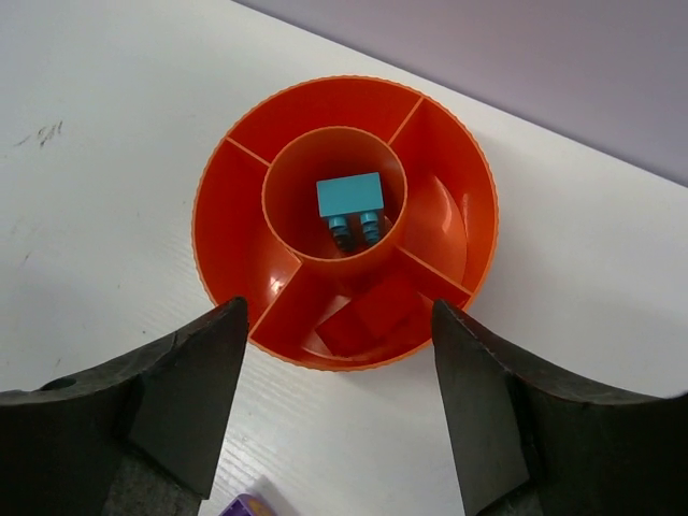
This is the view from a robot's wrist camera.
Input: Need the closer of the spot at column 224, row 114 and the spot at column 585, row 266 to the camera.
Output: That's the spot at column 585, row 266.
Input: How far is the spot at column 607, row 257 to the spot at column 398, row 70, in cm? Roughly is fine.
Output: Best guess: 20 centimeters.
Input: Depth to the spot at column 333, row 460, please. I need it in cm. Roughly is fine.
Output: About 26 centimeters.
